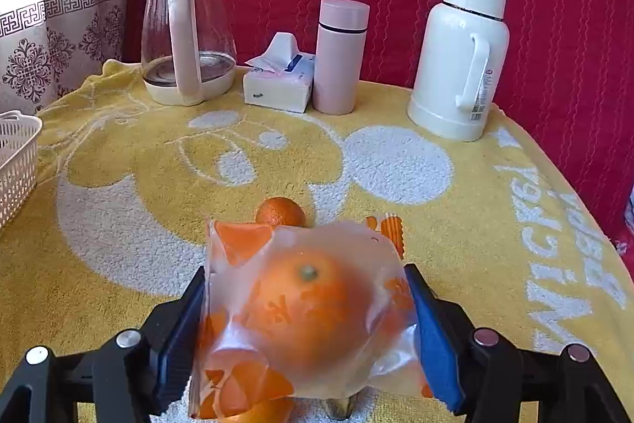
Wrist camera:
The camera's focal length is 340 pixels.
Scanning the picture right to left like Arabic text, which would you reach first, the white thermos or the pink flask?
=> the white thermos
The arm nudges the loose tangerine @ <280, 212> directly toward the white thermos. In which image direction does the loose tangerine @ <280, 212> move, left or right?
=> right
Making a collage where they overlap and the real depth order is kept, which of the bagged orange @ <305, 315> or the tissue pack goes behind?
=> the tissue pack
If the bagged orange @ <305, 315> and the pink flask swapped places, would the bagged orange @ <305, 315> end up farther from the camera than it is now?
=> yes
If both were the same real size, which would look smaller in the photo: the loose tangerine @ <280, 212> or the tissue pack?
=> the tissue pack
